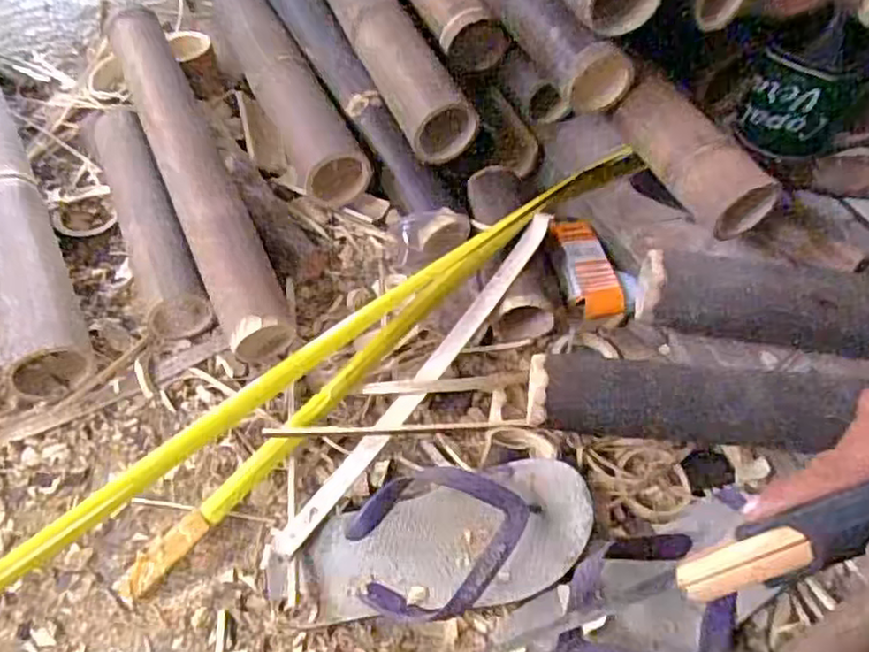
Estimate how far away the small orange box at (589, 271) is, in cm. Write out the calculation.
Edge pixels: (569, 220), (606, 323)
True size ~ 11.3 cm
Size in the image = sqrt((606 - 569)**2 + (323 - 220)**2) = 109 px
Focal length ~ 680 px
Depth = focal length * true size / size in the image = 680 * 11.3 / 109 = 70.5 cm
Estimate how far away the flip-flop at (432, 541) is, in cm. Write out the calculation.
Edge pixels: (304, 553), (592, 533)
True size ~ 22.6 cm
Size in the image = sqrt((592 - 304)**2 + (553 - 533)**2) = 289 px
Depth = focal length * true size / size in the image = 680 * 22.6 / 289 = 53.2 cm
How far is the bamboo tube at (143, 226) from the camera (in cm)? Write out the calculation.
Edge pixels: (100, 110), (188, 339)
True size ~ 26.5 cm
Size in the image = sqrt((188 - 100)**2 + (339 - 110)**2) = 245 px
Depth = focal length * true size / size in the image = 680 * 26.5 / 245 = 73.6 cm
